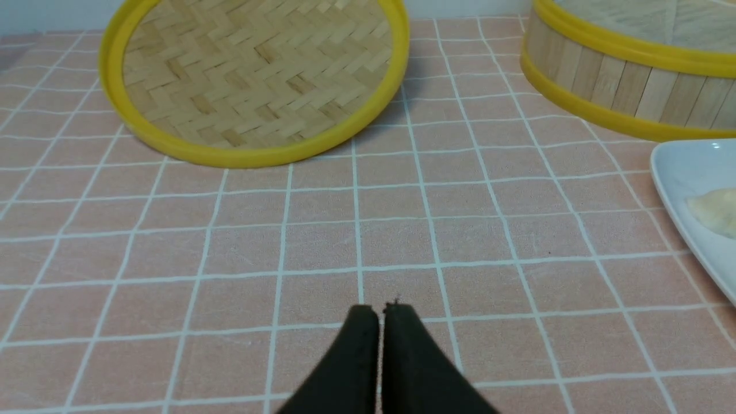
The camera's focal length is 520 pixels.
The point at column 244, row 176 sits thirty-eight centimetres from the camera.
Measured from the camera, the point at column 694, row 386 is twenty-six centimetres away.
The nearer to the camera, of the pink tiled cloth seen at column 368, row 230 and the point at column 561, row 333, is the point at column 561, row 333.
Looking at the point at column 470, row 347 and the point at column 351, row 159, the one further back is the point at column 351, row 159.
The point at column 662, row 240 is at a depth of thirty-three centimetres.
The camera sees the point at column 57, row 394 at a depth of twenty-six centimetres.
